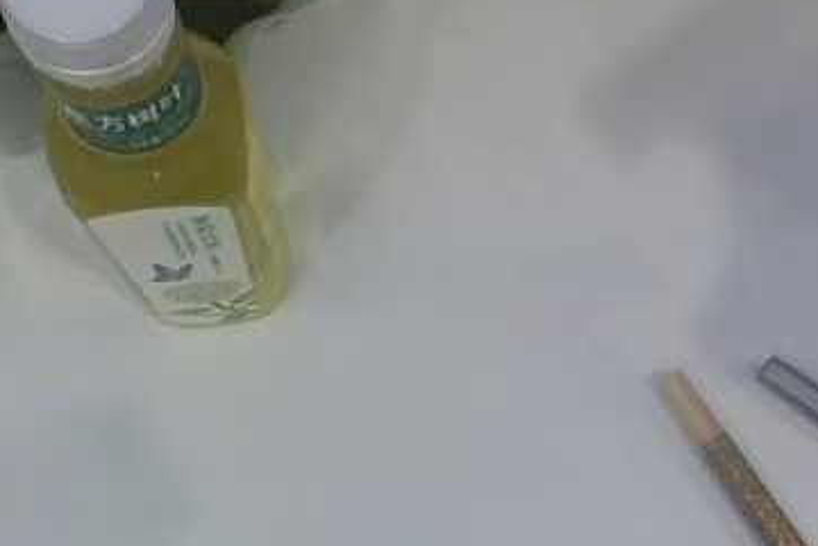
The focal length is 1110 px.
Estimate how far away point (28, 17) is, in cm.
26.9
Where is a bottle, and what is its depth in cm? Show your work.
Pixel: (155, 155)
Edges: (46, 145), (239, 84)
Size in pixels = √((239 − 46)² + (145 − 84)²) = 202 px
True size ≈ 5.9 cm
Distance = focal length × true size ÷ size in pixels = 1110 × 5.9 ÷ 202 = 32.4 cm
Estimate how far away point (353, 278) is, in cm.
47.2
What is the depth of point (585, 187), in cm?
48.7
